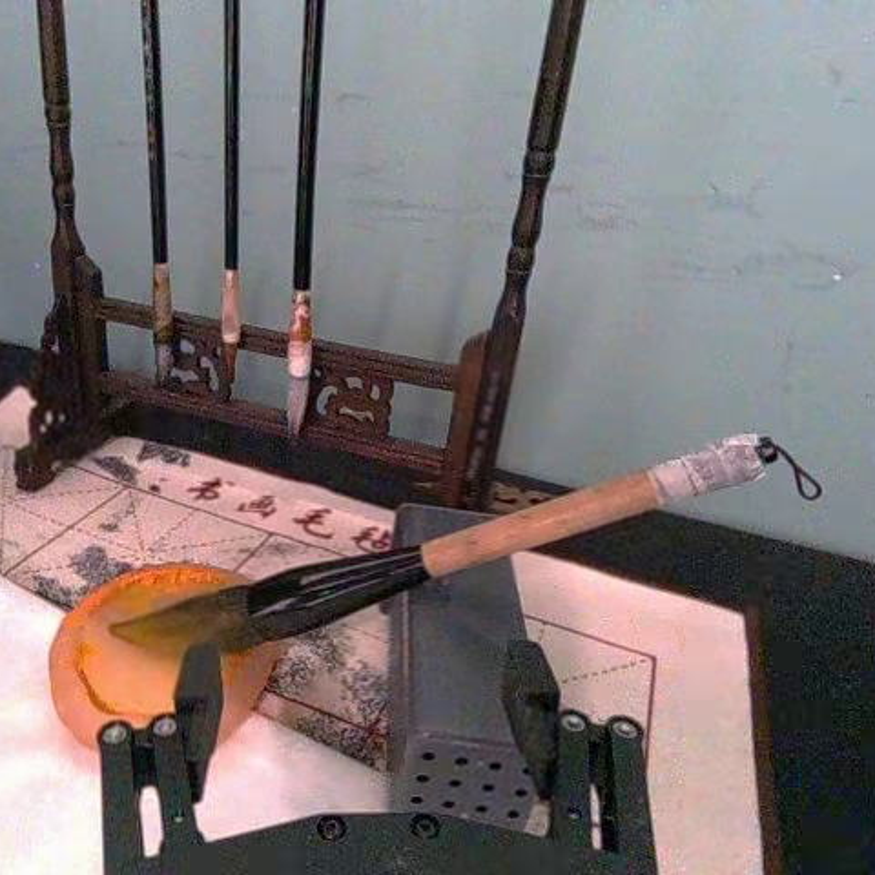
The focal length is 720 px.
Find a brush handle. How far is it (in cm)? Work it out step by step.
Location: (730, 463)
Opposite edges: (421, 558), (757, 454)
Size in pixels = sqrt((757 - 421)^2 + (558 - 454)^2) = 352 px
Physical size ≈ 11.1 cm
Depth = focal length * physical size / size in pixels = 720 * 11.1 / 352 = 22.7 cm
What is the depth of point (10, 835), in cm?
23.9
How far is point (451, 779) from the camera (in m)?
0.211
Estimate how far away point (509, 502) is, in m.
0.442
